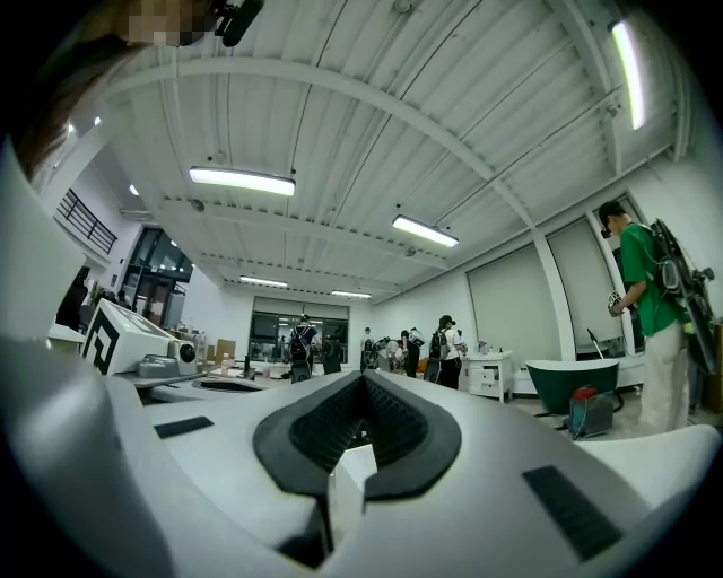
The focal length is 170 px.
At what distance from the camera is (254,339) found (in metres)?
4.718

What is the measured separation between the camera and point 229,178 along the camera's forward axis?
1289 mm

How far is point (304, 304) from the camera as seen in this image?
525.1cm

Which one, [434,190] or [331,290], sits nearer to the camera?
[434,190]

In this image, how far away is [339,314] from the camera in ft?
17.918

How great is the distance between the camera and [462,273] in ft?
11.772

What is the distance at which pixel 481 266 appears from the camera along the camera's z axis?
3.206m

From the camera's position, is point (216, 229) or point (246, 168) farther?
point (216, 229)

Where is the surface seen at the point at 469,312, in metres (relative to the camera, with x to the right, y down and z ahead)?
(2.253, 0.545, 3.297)

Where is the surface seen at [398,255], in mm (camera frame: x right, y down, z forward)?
(634, -580, 3108)

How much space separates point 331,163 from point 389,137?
0.680 metres

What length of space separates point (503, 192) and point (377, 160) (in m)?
1.637

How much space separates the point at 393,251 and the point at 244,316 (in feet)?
16.397

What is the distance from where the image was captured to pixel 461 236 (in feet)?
9.398

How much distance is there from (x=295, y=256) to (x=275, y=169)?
85.87 inches

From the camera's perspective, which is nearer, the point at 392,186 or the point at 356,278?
the point at 392,186

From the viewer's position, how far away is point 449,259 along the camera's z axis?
3658 millimetres

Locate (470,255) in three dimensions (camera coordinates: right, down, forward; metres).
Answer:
(2.192, -0.642, 3.158)

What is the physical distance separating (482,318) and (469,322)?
0.303 metres

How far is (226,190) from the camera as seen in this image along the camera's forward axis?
1.780 m

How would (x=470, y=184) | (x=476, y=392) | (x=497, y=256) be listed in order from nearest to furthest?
(x=470, y=184) → (x=476, y=392) → (x=497, y=256)

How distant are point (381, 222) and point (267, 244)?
7.532ft

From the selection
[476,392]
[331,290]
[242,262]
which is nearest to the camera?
[476,392]
